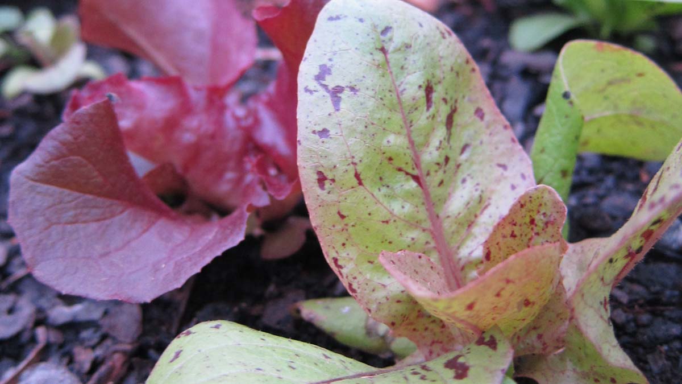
The distance from the camera to the leaf stem near (x=428, y=199) comes out to 15.5 centimetres.
The distance from the camera to the speckled lettuce leaf near (x=353, y=326) comes out to 16.6 centimetres.
The distance from the camera to the curled leaf near (x=104, y=217) comes out to 16.7 centimetres.
The distance from the camera to the pale green leaf near (x=310, y=359) comes out to 14.1 centimetres.
